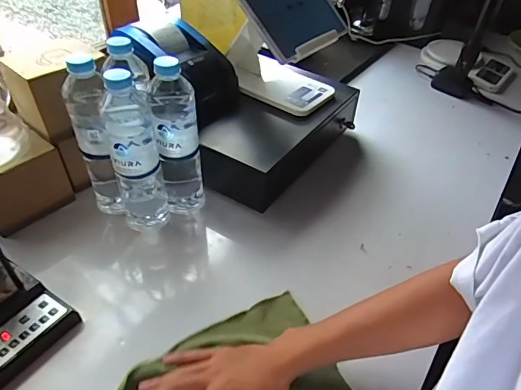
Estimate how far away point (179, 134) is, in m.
0.573
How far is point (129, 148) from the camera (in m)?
0.539
